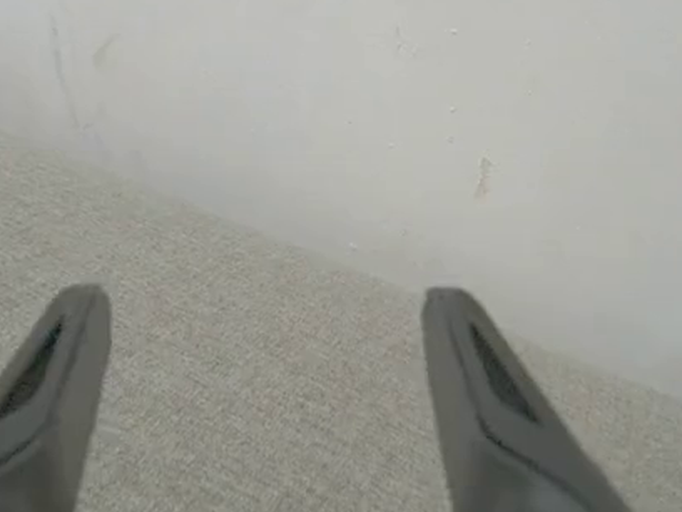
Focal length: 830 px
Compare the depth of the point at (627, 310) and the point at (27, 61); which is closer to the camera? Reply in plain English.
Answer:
For the point at (627, 310) versus the point at (27, 61), closer to the camera is the point at (627, 310).
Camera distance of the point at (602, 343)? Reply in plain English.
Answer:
From the lens, the point at (602, 343) is about 39.6 cm away.
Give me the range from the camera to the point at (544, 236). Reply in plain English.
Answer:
In this image, the depth of the point at (544, 236) is roughly 38.2 cm.
